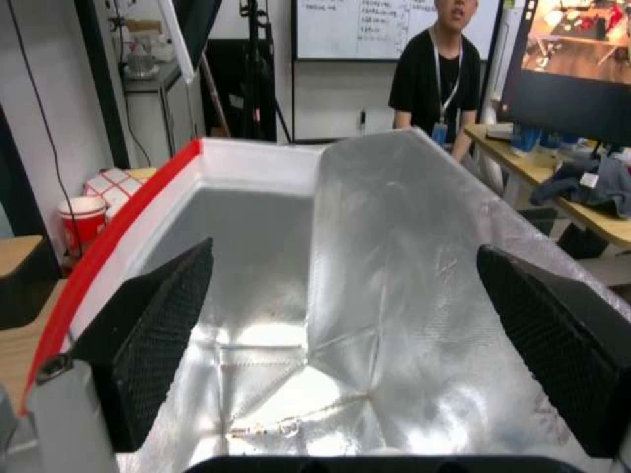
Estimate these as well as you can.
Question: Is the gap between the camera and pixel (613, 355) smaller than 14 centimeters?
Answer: Yes

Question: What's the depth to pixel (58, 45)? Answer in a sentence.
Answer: It's about 85.6 centimeters away.

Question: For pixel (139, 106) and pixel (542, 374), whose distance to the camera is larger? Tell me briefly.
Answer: Pixel (139, 106), I'd say.

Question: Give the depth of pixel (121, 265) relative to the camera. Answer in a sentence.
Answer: I'd estimate 18.5 centimeters.

